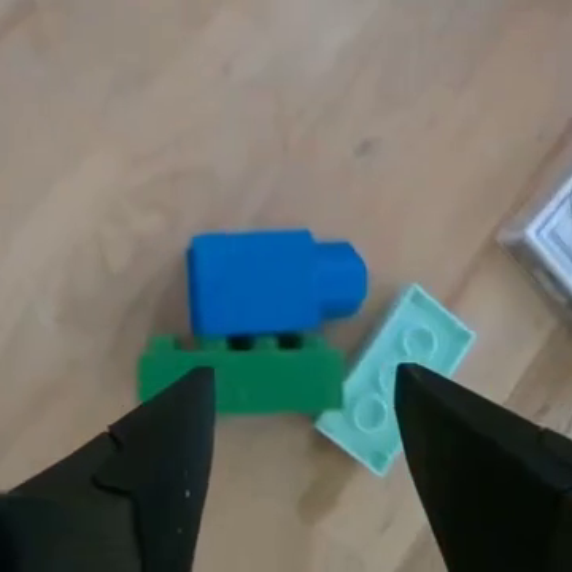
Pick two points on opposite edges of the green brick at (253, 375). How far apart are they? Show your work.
Physical size: about 6.4 cm
Opposite edges: (137, 375), (343, 375)
Size in pixels = 343 - 137 = 206 px
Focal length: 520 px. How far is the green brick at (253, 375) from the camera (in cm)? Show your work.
Depth = focal length * physical size / size in pixels = 520 * 6.4 / 206 = 16.2 cm
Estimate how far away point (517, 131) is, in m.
0.22
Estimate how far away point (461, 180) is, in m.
0.21
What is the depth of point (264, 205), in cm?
19.5
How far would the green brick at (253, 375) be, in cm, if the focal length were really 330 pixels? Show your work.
Depth = focal length * physical size / size in pixels = 330 * 6.4 / 206 = 10.3 cm
